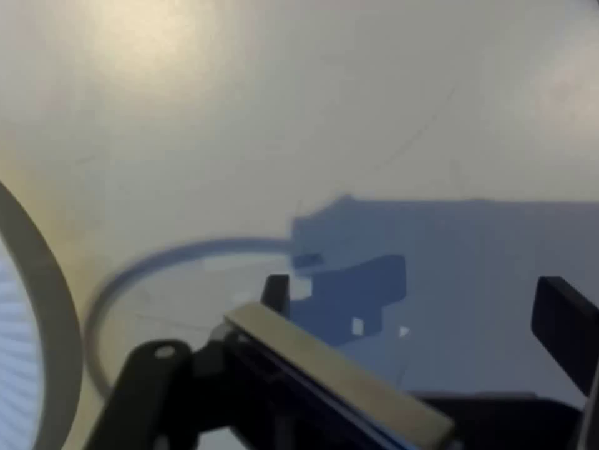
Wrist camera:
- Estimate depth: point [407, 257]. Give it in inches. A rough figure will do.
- about 8 inches
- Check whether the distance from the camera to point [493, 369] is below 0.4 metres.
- yes
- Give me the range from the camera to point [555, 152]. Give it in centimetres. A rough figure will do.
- about 19 centimetres
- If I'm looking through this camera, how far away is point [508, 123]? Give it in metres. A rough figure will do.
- about 0.19 metres
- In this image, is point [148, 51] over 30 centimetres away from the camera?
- no
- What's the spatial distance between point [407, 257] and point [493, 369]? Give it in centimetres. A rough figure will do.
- about 7 centimetres
